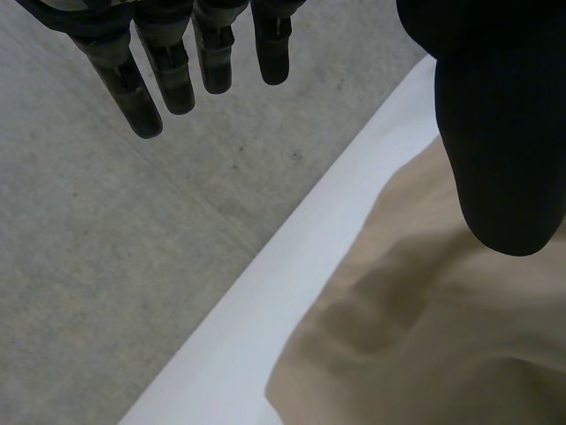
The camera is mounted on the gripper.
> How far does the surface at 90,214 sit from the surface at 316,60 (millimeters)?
564
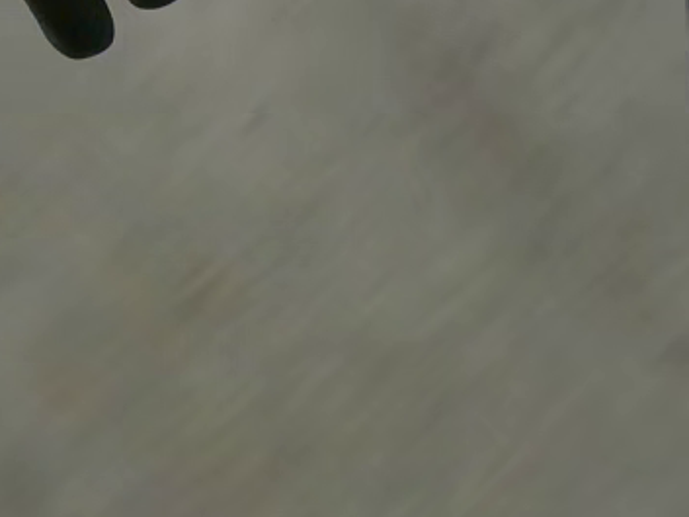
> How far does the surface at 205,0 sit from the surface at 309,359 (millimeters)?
312
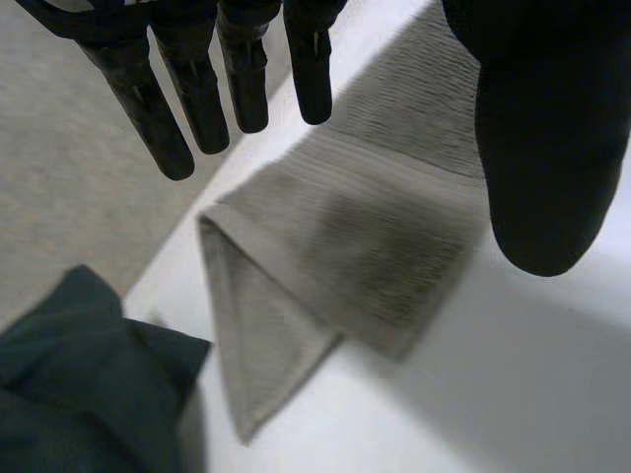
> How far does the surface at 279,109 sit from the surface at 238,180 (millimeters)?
157
